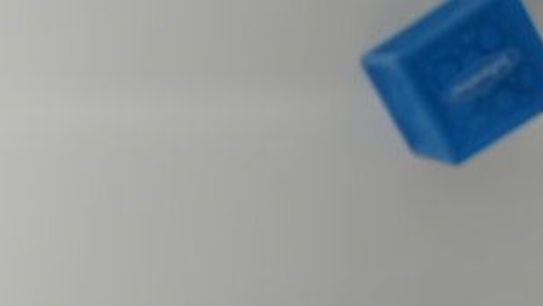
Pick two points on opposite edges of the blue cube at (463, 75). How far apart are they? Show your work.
Physical size ≈ 7.1 cm
Endpoints: (391, 119), (538, 31)
Apparent size = √((538 - 391)² + (119 - 31)²) = 171 px
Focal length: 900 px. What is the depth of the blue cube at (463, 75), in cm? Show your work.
Depth = focal length × physical size / apparent size = 900 × 7.1 / 171 = 37.4 cm
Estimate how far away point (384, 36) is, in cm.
41.8
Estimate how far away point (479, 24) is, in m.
0.370
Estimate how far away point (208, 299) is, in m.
0.443
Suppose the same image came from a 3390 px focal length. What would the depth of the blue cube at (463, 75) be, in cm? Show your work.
Depth = focal length × physical size / apparent size = 3390 × 7.1 / 171 = 140.8 cm
